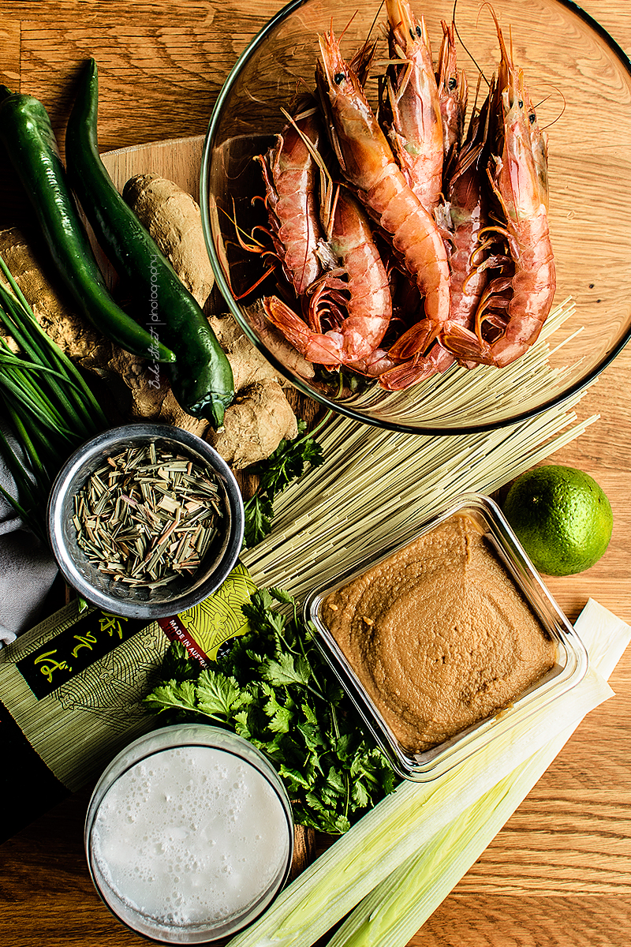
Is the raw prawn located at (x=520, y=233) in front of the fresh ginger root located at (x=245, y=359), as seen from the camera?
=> yes
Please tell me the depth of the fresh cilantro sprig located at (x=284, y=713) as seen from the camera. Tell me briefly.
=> 446 millimeters.
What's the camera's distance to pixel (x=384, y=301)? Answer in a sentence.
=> Its depth is about 390 millimeters.
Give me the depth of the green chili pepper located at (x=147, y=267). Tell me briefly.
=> 424 millimeters.
